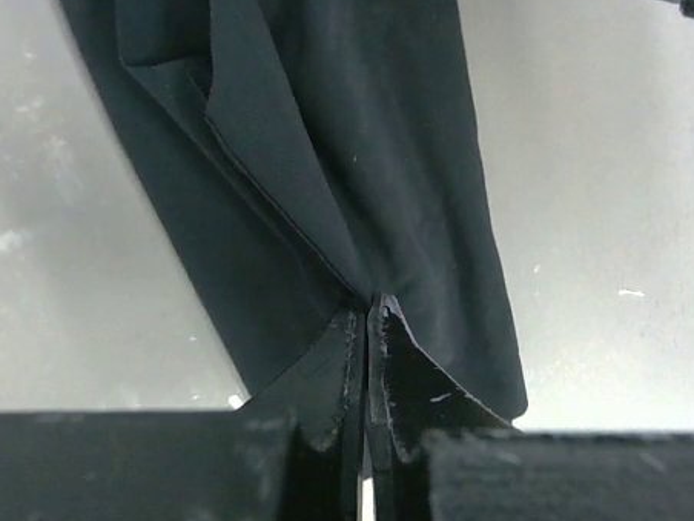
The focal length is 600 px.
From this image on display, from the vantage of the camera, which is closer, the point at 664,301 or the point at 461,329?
the point at 461,329

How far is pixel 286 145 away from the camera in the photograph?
0.14 m

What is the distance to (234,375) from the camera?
16.4cm

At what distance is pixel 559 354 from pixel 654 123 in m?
0.08

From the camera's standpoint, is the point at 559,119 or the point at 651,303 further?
the point at 651,303

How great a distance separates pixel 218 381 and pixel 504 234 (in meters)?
0.09

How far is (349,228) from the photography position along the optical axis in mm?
158

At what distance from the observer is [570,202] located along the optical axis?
18.5 centimetres

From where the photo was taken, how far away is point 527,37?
0.16m

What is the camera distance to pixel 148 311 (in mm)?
151

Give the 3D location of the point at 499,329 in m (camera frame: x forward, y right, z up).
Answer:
(0.183, 0.047, -0.021)

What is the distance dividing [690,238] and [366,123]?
0.437 feet

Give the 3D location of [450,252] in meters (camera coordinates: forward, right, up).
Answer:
(0.171, 0.030, 0.002)

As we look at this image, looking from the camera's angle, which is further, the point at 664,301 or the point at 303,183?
the point at 664,301

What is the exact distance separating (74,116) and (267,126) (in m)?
0.04

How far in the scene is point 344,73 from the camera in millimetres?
143

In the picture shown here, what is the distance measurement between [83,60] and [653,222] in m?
0.18

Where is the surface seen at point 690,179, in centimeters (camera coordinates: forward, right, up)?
(19.9, 11.7, 2.8)

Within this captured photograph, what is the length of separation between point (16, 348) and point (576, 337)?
167mm

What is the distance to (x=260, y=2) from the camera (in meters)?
0.14

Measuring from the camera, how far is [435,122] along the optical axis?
0.520 feet

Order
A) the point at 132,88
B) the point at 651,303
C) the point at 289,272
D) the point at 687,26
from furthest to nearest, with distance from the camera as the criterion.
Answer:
the point at 651,303
the point at 687,26
the point at 289,272
the point at 132,88

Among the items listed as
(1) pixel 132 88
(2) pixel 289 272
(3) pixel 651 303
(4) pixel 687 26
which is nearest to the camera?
(1) pixel 132 88
